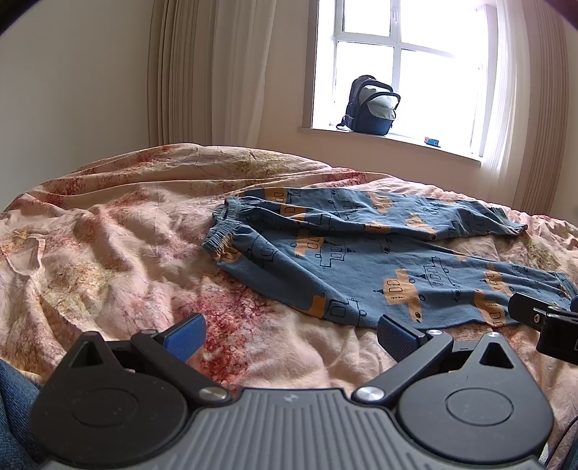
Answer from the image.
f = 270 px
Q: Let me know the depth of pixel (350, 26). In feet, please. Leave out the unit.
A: 5.9
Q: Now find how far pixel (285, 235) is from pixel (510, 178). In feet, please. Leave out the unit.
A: 5.8
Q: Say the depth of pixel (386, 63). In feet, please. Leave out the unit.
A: 6.3
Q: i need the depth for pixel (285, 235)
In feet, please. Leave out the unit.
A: 1.3
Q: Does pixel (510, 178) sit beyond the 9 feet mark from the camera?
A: no
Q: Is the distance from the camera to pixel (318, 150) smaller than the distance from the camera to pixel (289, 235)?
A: no
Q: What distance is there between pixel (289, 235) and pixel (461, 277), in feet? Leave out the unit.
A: 0.9
